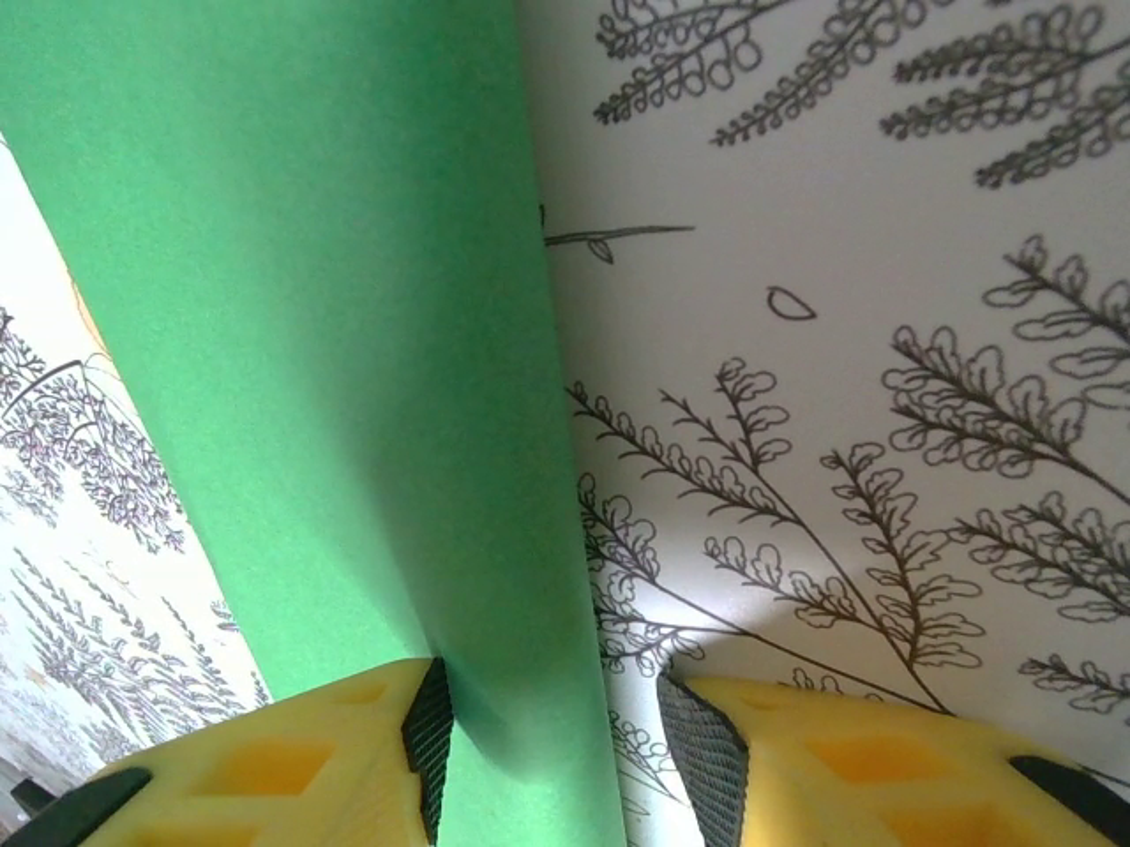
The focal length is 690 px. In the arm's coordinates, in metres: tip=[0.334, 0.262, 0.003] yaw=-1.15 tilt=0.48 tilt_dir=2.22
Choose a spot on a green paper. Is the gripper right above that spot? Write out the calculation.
Green paper: pixel (320, 352)
Spot straight below the gripper: (578, 685)
Gap right in the picture ≈ -0.031 m
Gap up in the picture ≈ 0.045 m
Picture right, in the arm's axes = (cos(yaw), sin(yaw)) = (cos(-1.15), sin(-1.15)) = (0.408, -0.913)
Picture up, in the arm's axes = (-sin(yaw), cos(yaw)) = (0.913, 0.408)
Move = gap right × picture right + gap up × picture up = -0.031 × (0.408, -0.913) + 0.045 × (0.913, 0.408) = (0.028, 0.047) m
Target = tip + move = (0.334, 0.262) + (0.028, 0.047) = (0.362, 0.309) m
Length of the move = √(0.028² + 0.047²) = 0.055 m
Lined up (within 0.02 m)? 0.055 ≥ 0.02, so no
